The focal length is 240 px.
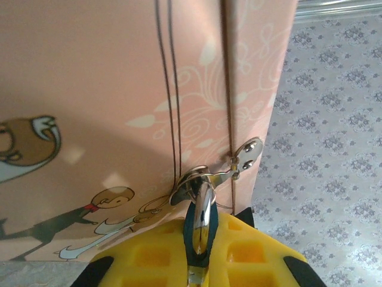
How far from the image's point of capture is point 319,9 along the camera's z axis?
624 millimetres

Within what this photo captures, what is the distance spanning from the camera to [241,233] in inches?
3.00

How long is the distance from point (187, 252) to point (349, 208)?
0.68 m

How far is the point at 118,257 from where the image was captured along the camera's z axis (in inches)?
2.49

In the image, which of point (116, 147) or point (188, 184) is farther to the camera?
point (188, 184)

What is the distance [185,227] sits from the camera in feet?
0.25

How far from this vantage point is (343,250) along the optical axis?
0.60 metres

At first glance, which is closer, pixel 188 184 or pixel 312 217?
pixel 188 184

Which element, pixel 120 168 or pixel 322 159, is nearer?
pixel 120 168

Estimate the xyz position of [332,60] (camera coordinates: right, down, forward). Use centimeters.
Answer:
(37.7, -22.7, 63.0)

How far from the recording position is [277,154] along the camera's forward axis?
0.64m

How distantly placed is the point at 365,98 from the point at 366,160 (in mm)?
162

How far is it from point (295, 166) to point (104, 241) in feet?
2.00

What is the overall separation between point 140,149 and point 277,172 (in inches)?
24.54

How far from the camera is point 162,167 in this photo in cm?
7.8

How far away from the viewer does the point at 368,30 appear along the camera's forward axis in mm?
620

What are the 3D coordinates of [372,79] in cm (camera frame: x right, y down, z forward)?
(47.2, -16.9, 61.1)
